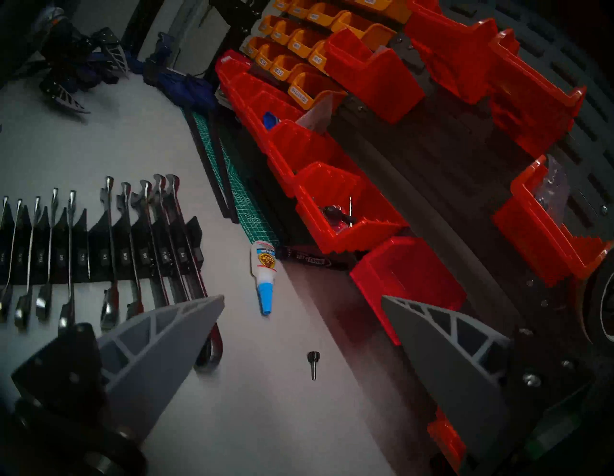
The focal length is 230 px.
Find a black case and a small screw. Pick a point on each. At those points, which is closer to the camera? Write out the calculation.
Black case: pixel (82, 252), depth ≈ 17.1 cm
Small screw: pixel (313, 360), depth ≈ 27.1 cm
Compare the depths: 17.1 < 27.1
Closer: black case
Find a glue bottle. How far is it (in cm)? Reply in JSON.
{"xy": [263, 276], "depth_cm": 29.9}
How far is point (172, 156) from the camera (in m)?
0.375
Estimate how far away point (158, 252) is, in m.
0.222
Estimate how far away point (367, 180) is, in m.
0.401
